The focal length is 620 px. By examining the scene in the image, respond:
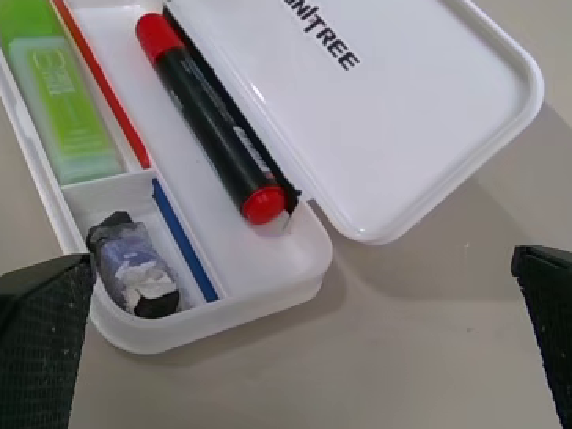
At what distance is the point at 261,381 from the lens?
7.94 inches

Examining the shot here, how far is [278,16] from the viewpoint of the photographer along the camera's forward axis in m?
0.264

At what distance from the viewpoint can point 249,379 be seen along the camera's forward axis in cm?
20.1

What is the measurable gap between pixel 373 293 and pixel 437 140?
0.061m

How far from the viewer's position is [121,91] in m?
0.269

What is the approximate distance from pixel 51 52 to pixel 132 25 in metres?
0.060

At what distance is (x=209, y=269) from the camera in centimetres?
21.3

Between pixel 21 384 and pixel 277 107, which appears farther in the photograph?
pixel 277 107

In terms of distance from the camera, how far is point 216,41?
11.05 inches

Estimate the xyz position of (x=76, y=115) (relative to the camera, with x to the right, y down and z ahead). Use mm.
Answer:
(-80, -38, 232)

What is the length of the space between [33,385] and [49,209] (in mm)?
149

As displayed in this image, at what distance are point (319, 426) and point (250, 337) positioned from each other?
0.037 metres

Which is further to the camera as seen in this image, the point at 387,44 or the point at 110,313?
the point at 387,44

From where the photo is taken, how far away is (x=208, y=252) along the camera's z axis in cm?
22.5

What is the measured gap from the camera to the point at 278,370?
0.206 metres

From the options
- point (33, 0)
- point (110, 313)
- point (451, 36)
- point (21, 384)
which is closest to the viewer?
point (21, 384)

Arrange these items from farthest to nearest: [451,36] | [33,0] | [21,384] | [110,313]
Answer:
[33,0]
[451,36]
[110,313]
[21,384]

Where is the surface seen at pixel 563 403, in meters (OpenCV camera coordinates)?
(0.039, 0.027, 0.089)

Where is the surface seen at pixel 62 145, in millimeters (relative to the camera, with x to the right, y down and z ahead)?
(-82, -25, 223)

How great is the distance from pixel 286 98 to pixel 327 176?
4.0cm

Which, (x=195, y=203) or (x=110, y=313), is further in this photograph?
(x=195, y=203)

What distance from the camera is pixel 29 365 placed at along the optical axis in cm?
7.4

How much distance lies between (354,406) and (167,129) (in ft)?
0.444
